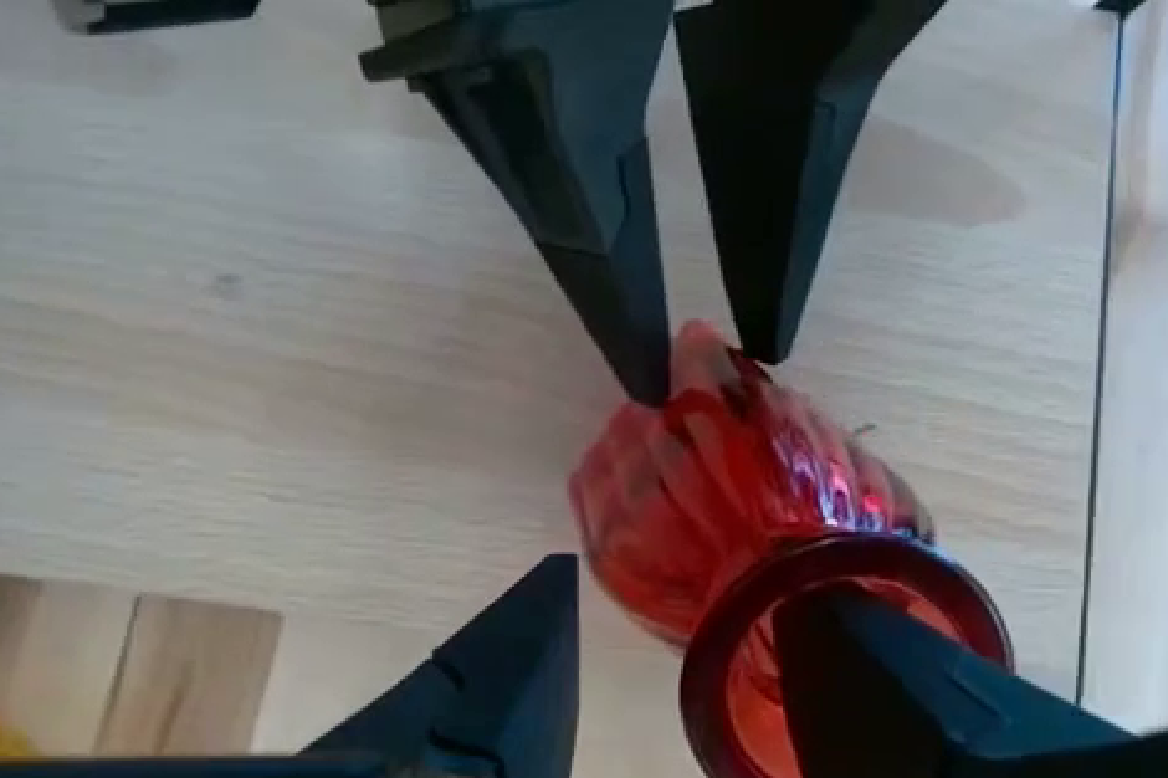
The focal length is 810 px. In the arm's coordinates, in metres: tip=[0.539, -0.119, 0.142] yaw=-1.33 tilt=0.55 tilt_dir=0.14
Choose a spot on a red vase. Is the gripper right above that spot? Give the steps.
Red vase: at (741, 510)
Spot straight below the gripper: (650, 590)
Gap right in the image ≈ 0.014 m
Gap up in the image ≈ 0.013 m
Image right, in the arm's axes = (cos(yaw), sin(yaw)) = (cos(-1.33), sin(-1.33)) = (0.238, -0.971)
Image up, in the arm's axes = (-sin(yaw), cos(yaw)) = (0.971, 0.238)
Move = gap right × image right + gap up × image up = 0.014 × (0.238, -0.971) + 0.013 × (0.971, 0.238) = (0.016, -0.011) m
New position = tip + move = (0.539, -0.119) + (0.016, -0.011) = (0.555, -0.130) m
Distance to move = √(0.016² + (-0.011)²) = 0.019 m
Lined up (within 0.02 m)? 0.019 < 0.02, so yes
